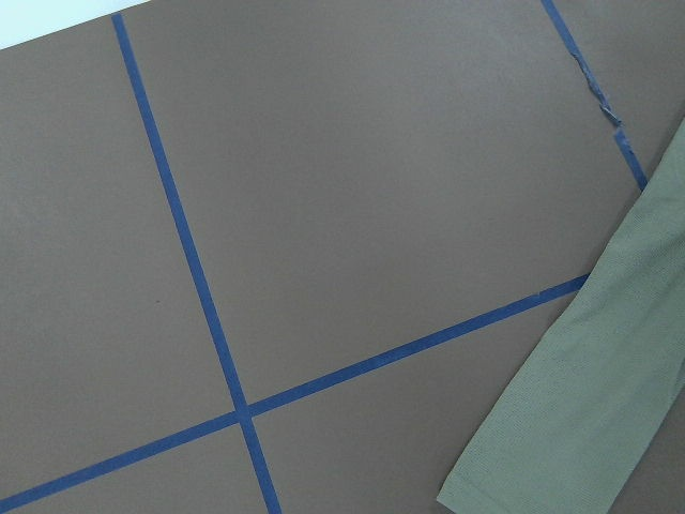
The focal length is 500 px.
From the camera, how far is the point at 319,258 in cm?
42.9

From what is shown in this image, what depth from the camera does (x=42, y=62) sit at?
18.37 inches

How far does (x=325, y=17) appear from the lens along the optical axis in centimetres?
47.9

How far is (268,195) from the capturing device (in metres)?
0.441

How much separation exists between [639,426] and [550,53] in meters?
0.342

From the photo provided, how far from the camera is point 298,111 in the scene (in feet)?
1.502

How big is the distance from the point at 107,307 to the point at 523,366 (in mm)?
350

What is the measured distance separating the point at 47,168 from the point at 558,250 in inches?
17.99

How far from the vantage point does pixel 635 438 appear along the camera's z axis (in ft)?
1.305

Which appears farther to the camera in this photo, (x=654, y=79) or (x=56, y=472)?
(x=654, y=79)

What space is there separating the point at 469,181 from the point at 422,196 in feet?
0.147

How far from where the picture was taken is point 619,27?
0.479 meters

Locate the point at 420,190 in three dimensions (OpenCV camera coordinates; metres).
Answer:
(0.068, -0.062, 0.443)

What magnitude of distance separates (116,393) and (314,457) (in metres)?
0.169

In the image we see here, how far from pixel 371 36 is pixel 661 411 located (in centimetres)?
41.4

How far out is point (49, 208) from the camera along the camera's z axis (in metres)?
0.437

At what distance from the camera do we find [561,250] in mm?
432

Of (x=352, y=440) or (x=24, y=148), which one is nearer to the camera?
(x=352, y=440)

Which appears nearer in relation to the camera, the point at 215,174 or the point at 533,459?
the point at 533,459

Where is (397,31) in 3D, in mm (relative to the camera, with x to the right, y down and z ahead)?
(52, -219, 476)

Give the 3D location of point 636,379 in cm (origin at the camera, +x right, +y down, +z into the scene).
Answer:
(24.1, 9.8, 40.7)
